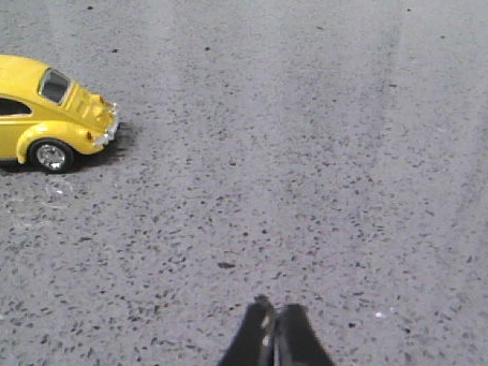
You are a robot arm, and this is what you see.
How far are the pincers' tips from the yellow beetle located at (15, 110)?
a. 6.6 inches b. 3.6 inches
a

